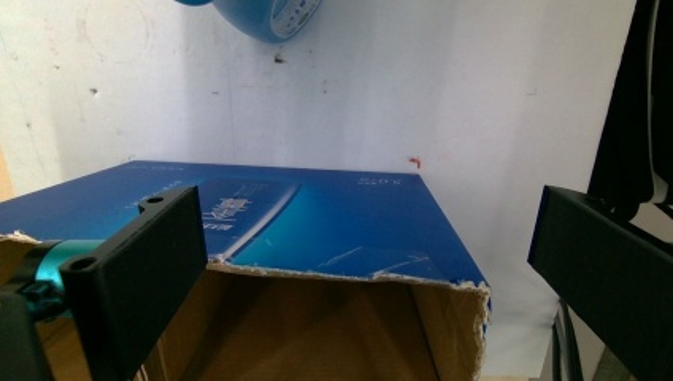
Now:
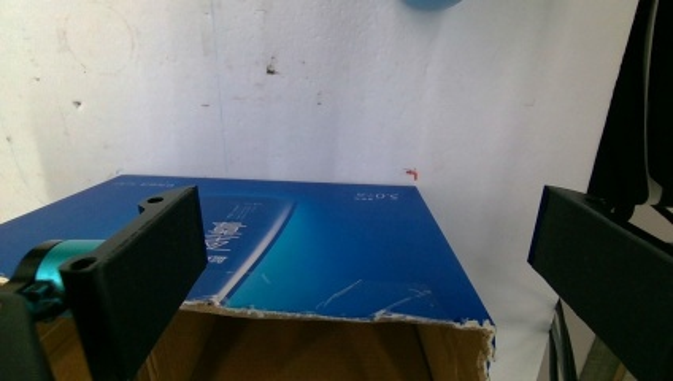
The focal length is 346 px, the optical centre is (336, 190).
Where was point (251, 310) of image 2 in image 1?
[254, 267]
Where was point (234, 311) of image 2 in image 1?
[238, 268]
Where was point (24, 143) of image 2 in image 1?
[42, 129]
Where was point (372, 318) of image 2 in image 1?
[370, 277]
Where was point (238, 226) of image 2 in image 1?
[245, 202]
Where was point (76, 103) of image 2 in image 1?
[93, 91]
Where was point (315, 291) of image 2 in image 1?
[316, 254]
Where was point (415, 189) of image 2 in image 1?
[418, 176]
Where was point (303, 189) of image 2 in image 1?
[309, 175]
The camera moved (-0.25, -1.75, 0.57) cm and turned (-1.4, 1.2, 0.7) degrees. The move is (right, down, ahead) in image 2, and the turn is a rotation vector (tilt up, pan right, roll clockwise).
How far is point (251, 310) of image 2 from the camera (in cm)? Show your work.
Same point in image 1: (254, 267)
Lens distortion: small
With the camera's turn undone = (254, 267) rotated by (1.4, -1.2, -0.7) degrees = (248, 260)
Shift in y = 260 − 310 = -50 px
Pixels from centre = 260 − 190 = 70 px
Depth = (focal length × move down − pixels from centre × move ahead) / shift = (346 × (-1.75) − 70 × 0.57) / (-50) = (-605.5 − 39.9) / (-50) = -645.4 / (-50) = 12.9 cm
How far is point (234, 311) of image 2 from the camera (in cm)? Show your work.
Same point in image 1: (238, 268)
Lens distortion: small
With the camera's turn undone = (238, 268) rotated by (1.4, -1.2, -0.7) degrees = (232, 261)
Shift in y = 261 − 311 = -50 px
Pixels from centre = 261 − 190 = 71 px
Depth = (focal length × move down − pixels from centre × move ahead) / shift = (346 × (-1.75) − 71 × 0.57) / (-50) = (-605.5 − 40.47) / (-50) = -645.97 / (-50) = 12.9 cm
